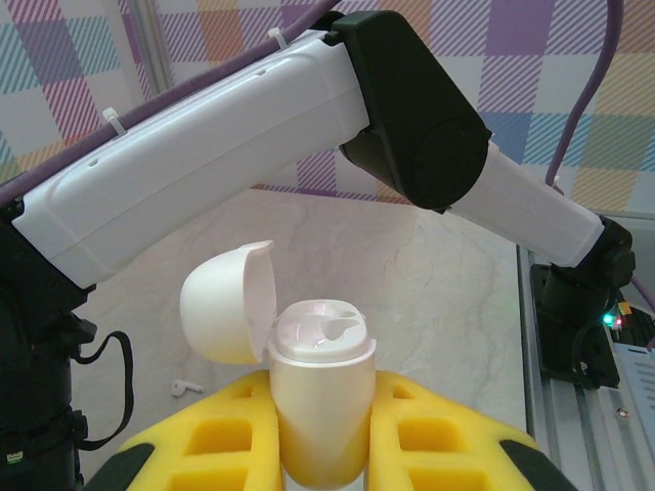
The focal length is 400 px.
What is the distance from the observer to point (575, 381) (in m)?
0.40

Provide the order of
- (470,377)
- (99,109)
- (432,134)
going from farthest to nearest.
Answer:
(99,109) → (470,377) → (432,134)

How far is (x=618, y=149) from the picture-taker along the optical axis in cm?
64.6

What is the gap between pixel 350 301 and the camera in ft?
1.75

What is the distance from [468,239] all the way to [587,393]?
0.975ft

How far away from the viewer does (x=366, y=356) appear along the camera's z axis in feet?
0.23

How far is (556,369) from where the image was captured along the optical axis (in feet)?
1.34

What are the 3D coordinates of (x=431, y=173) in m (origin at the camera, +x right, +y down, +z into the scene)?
(0.065, -0.043, 0.236)

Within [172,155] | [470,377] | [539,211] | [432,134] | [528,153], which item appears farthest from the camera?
[528,153]

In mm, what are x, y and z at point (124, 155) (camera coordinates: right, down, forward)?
(-94, -43, 191)

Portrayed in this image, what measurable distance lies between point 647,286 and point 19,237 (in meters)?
0.67

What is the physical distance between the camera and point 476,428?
0.209 ft

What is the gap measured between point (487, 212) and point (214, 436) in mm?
275

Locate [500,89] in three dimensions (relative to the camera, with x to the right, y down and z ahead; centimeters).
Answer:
(29.7, -26.1, 66.1)

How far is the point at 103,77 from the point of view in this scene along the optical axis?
0.74 metres

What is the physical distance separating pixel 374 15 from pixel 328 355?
17.5cm

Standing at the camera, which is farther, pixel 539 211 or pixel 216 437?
pixel 539 211

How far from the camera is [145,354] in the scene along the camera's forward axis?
472 mm

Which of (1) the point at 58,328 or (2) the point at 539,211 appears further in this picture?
(2) the point at 539,211

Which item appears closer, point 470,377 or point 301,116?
point 301,116

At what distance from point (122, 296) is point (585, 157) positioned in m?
0.77

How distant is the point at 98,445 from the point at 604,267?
45.8 centimetres

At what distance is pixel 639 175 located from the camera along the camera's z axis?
0.65m
